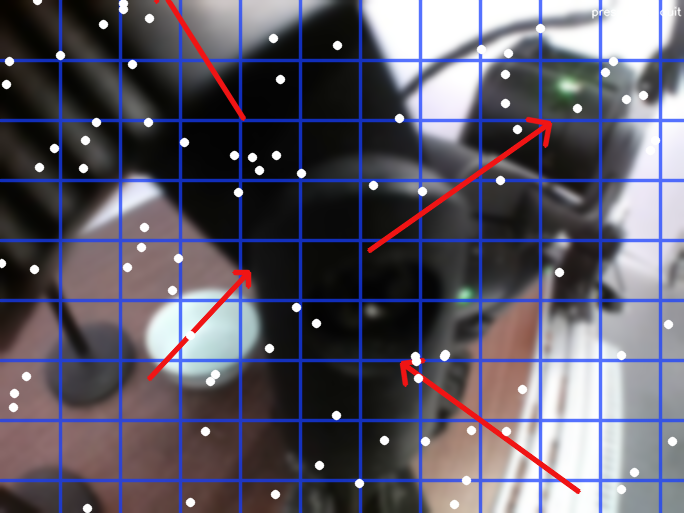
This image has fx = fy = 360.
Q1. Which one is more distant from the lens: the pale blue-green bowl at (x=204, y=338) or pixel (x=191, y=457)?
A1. the pale blue-green bowl at (x=204, y=338)

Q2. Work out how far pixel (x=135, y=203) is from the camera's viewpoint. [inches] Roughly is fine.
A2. 24 inches

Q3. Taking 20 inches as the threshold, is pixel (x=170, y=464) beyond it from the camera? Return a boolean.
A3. false

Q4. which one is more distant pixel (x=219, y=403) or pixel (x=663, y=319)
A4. pixel (x=663, y=319)

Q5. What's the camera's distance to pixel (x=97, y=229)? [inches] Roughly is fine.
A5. 21 inches

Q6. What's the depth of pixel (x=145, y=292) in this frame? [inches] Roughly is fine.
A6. 16 inches

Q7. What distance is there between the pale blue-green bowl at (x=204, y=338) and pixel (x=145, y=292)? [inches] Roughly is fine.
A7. 6 inches

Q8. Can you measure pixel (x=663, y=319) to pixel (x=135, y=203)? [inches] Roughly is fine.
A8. 39 inches

